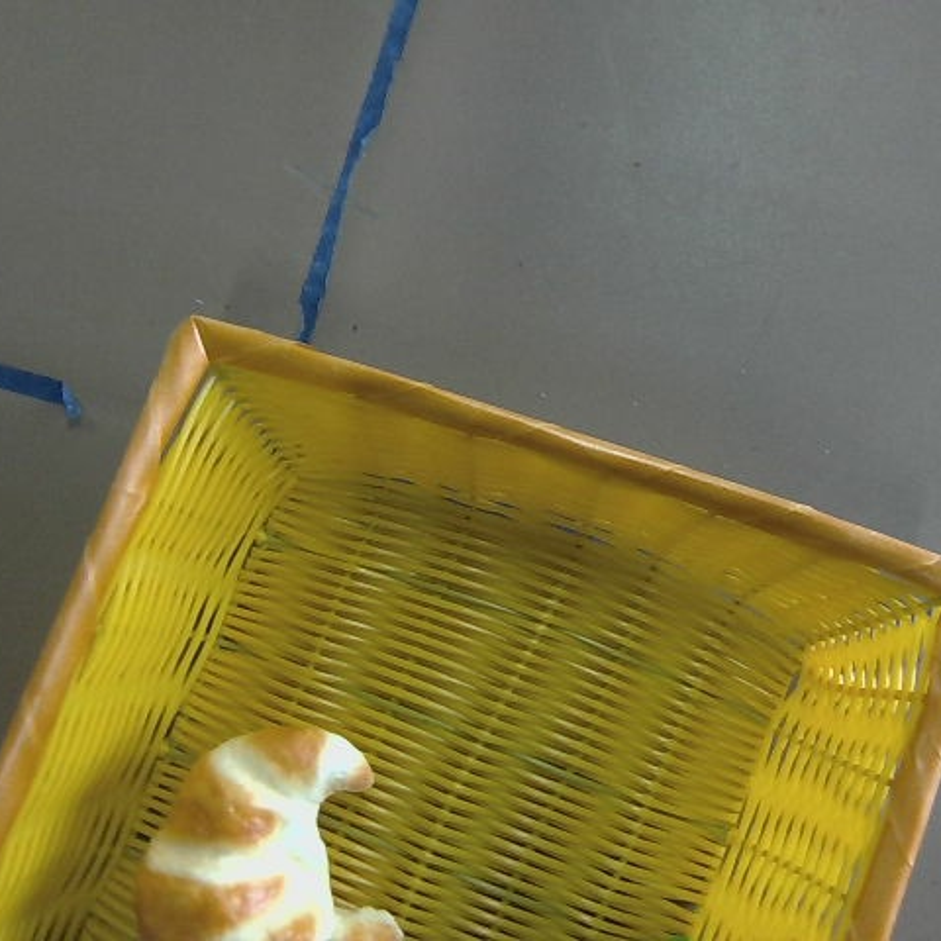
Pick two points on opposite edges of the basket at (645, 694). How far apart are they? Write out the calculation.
Real size ≈ 28.1 cm
Edge pixels: (56, 623), (900, 893)
Size in pixels = √((900 − 56)² + (893 − 623)²) = 886 px
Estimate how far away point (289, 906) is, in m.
0.304
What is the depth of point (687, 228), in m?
0.382
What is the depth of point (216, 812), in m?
0.303
